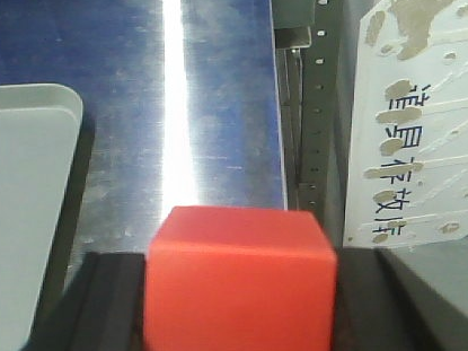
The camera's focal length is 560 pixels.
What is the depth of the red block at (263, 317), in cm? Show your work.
Physical size ≈ 3.2 cm
Endpoints: (143, 315), (332, 319)
Apparent size = √((332 − 143)² + (319 − 315)²) = 189 px
Distance from the camera = focal length × physical size ÷ apparent size = 560 × 3.2 ÷ 189 = 9.5 cm
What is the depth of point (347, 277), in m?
0.100
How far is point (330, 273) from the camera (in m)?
0.093
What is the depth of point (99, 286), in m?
0.097
